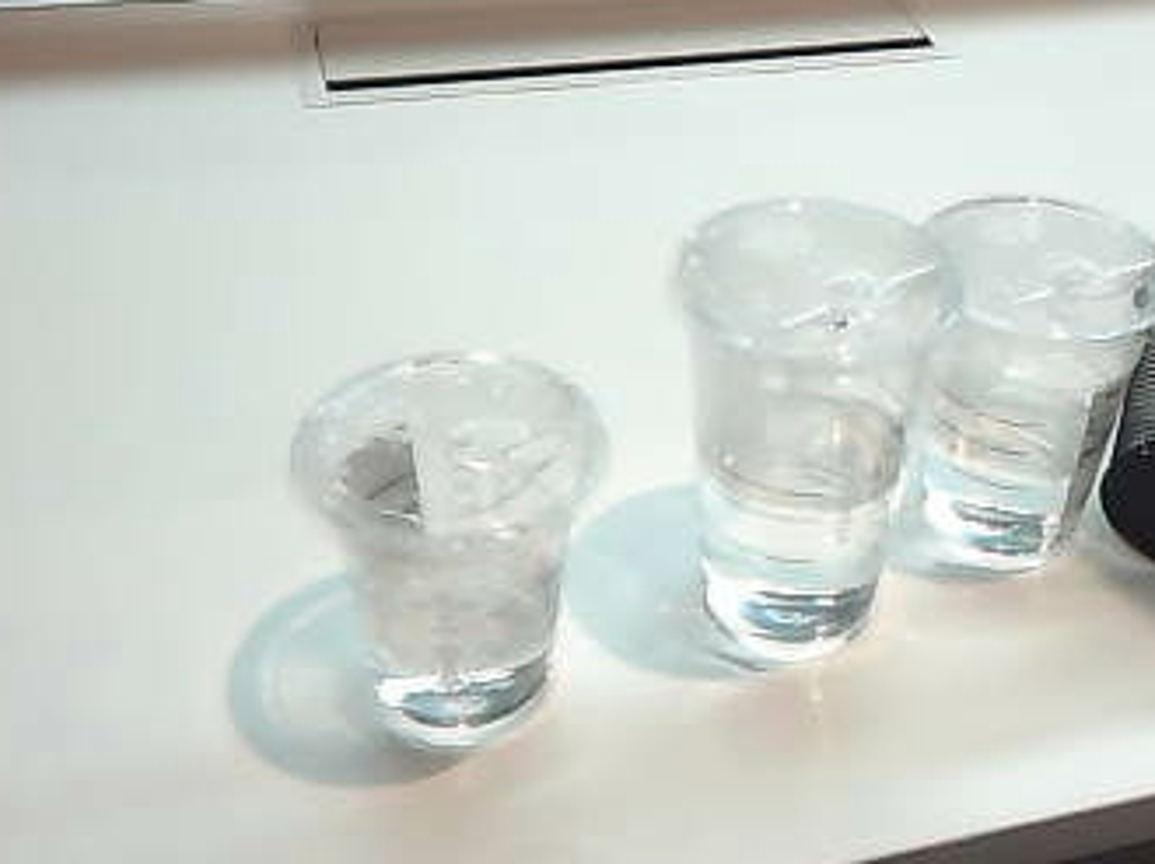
**Question:** Work out how long the cup located at (446,463) is.
**Answer:** The overall length of the cup located at (446,463) works out to 4.8 inches.

**Question:** Would a 5.7 inches slot accommodate the cup located at (446,463) widthwise? True or false?
**Answer:** True.

